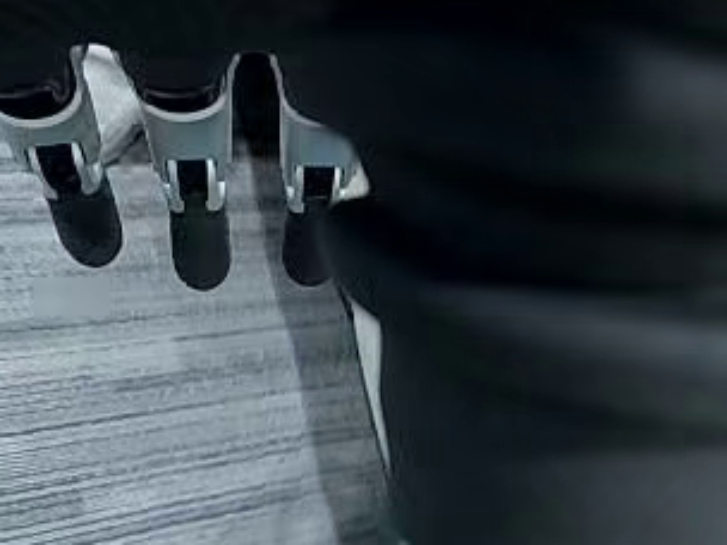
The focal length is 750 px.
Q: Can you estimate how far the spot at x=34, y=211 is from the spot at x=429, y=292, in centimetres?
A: 61.0 cm
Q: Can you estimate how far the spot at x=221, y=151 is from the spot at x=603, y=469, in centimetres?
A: 13.4 cm
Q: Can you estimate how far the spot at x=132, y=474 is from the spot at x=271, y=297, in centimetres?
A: 20.3 cm
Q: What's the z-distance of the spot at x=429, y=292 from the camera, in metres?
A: 0.064 m
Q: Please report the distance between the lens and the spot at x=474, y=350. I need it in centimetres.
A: 6.3 cm
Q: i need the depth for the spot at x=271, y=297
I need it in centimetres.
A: 66.7 cm
